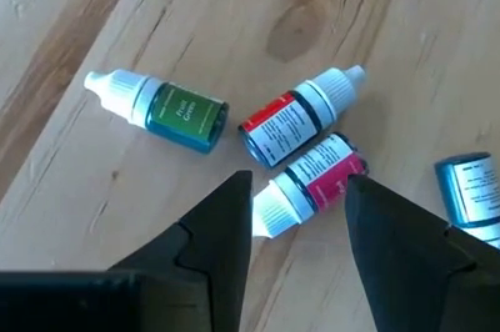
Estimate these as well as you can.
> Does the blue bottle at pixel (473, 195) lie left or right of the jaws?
Right
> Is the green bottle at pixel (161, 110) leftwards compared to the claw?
Yes
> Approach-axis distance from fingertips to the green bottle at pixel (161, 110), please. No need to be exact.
Roughly 3 centimeters
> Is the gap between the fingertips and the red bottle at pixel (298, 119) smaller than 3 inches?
Yes
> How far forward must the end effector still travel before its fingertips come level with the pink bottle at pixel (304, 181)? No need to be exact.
Roughly 2 centimeters
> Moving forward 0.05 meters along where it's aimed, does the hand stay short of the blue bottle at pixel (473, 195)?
No
